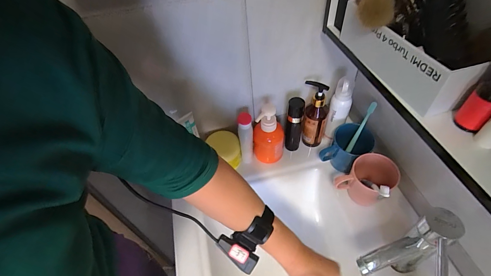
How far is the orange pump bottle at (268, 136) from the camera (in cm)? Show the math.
Opposite edges: (269, 102), (269, 164)
Real size ≈ 14.3 cm
Apparent size = 164 - 102 = 62 px
Focal length ≈ 260 px
Depth = focal length * real size / apparent size = 260 * 14.3 / 62 = 60.0 cm
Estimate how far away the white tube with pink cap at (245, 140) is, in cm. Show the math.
Opposite edges: (244, 111), (246, 163)
Real size ≈ 12.0 cm
Apparent size = sqrt((246 - 244)^2 + (163 - 111)^2) = 52 px
Depth = focal length * real size / apparent size = 260 * 12.0 / 52 = 60.0 cm
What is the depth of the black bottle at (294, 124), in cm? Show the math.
Opposite edges: (297, 97), (290, 151)
Real size ≈ 13.3 cm
Apparent size = sqrt((297 - 290)^2 + (151 - 97)^2) = 54 px
Depth = focal length * real size / apparent size = 260 * 13.3 / 54 = 64.0 cm
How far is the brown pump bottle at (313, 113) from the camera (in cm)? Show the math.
Opposite edges: (317, 81), (313, 147)
Real size ≈ 15.4 cm
Apparent size = sqrt((317 - 313)^2 + (147 - 81)^2) = 66 px
Depth = focal length * real size / apparent size = 260 * 15.4 / 66 = 60.7 cm
